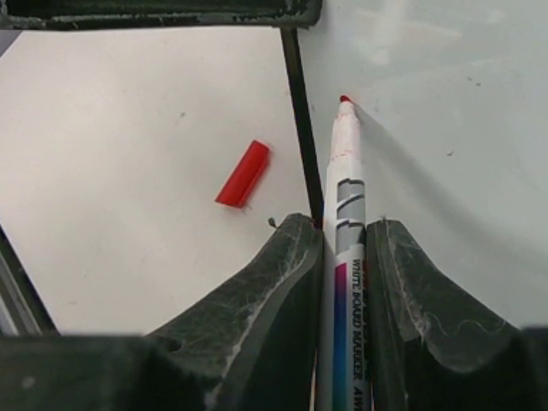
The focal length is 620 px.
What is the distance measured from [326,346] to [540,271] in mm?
86

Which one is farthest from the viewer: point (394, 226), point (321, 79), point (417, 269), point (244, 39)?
point (244, 39)

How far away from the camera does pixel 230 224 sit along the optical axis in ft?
1.199

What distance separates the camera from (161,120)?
1.365 ft

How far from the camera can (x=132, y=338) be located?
0.036 metres

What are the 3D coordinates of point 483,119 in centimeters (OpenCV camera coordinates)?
(5.6, -2.3, 15.9)

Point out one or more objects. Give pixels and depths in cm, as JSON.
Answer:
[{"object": "white marker", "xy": [343, 170], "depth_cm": 16.0}]

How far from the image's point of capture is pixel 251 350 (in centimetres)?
7.3

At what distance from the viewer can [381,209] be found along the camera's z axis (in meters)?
0.202

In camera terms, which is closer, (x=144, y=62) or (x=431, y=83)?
(x=431, y=83)

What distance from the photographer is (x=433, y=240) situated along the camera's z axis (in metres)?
0.194

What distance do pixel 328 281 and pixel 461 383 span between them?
8.9 cm

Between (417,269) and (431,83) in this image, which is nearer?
(417,269)

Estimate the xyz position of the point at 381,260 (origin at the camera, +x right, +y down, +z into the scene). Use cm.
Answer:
(1.9, 1.0, 11.0)

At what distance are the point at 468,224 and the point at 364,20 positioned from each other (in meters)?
0.068

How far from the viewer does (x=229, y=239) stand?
36.3cm

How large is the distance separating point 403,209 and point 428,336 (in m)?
0.123

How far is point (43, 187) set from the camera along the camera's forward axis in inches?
17.95
